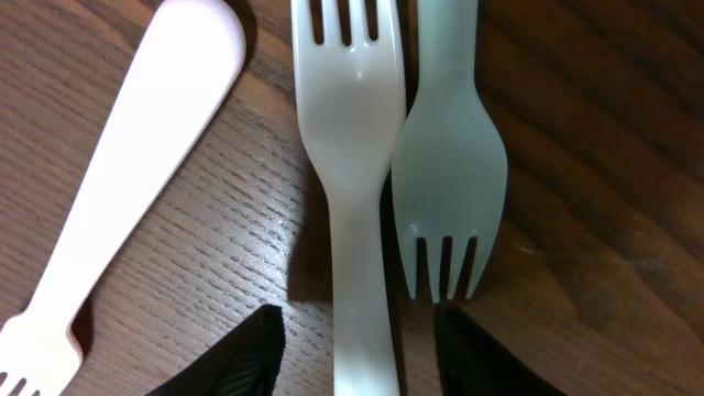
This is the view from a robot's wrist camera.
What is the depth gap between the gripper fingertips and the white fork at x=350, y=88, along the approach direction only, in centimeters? 1.5cm
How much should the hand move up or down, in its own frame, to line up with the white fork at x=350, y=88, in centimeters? 5.9cm up
